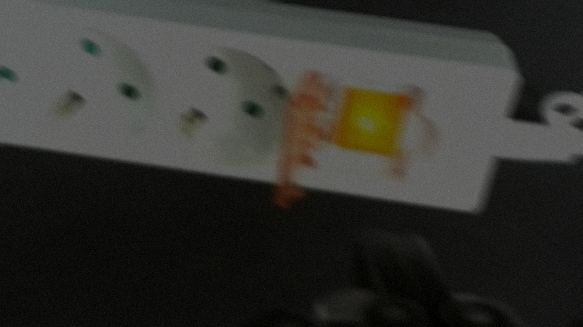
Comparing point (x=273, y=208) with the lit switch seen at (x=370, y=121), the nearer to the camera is the lit switch seen at (x=370, y=121).
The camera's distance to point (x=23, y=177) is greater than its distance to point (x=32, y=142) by 1.9 inches.
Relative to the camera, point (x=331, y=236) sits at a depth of 11.5 inches.
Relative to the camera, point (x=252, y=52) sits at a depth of 8.8 inches.
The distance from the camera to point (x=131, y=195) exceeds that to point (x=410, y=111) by 2.5 inches.
